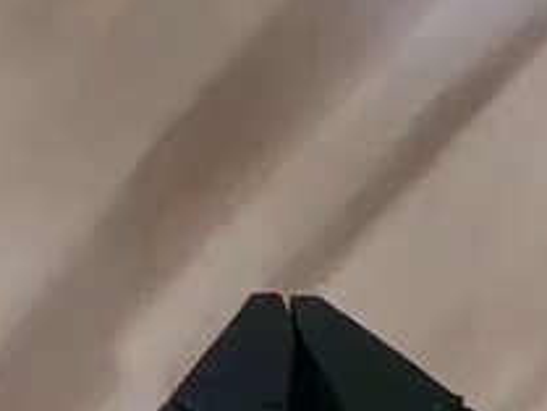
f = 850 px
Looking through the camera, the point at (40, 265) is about 33.0 cm away.
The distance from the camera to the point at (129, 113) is 32.8 cm.
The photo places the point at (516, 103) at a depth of 34.4 cm.
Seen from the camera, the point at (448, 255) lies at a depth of 34.7 cm.
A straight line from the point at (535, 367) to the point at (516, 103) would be 10.8 cm long.
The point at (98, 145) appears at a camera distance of 32.8 cm.
